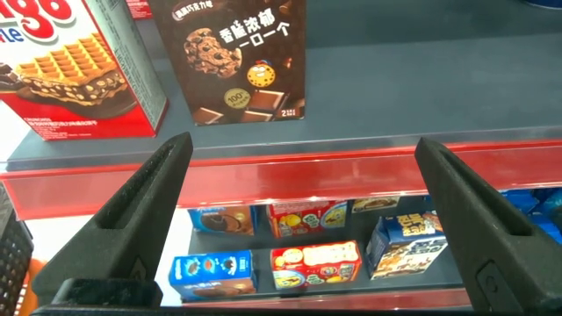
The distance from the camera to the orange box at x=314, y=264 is 45 cm.
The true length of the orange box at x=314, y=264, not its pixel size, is 14 cm.
